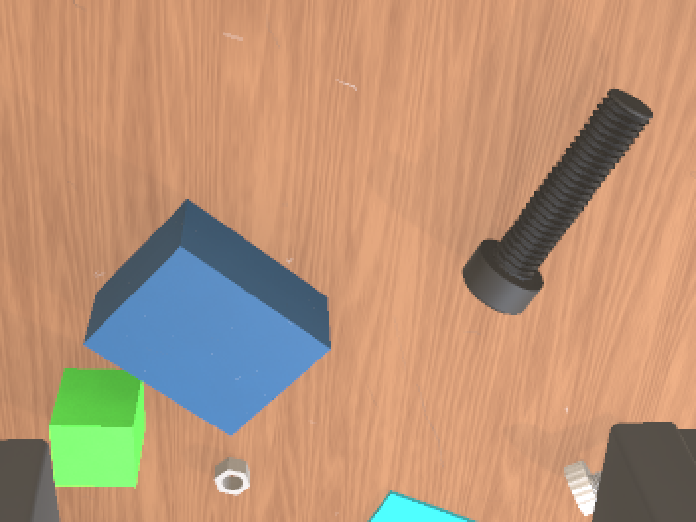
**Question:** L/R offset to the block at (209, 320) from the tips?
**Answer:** left: 2.2 cm

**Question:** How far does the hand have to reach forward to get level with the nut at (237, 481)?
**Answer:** approx. 20.3 cm

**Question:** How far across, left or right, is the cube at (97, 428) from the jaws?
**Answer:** left: 6.3 cm

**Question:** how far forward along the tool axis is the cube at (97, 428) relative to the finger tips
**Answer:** approx. 17.8 cm

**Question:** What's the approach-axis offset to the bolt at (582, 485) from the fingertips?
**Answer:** approx. 18.6 cm

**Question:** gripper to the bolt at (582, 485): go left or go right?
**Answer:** right

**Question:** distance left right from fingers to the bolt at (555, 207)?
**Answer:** right: 8.9 cm

